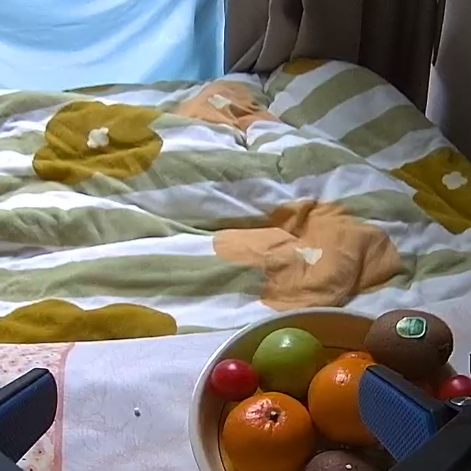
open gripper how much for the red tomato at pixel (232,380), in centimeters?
approximately 3.2 cm
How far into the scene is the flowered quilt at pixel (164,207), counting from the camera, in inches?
approximately 33.7 in
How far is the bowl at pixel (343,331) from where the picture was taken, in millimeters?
approximately 396 mm
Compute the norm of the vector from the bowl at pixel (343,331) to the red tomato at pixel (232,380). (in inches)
approximately 4.4 in
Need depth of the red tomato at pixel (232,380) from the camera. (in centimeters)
approximately 33.4 cm
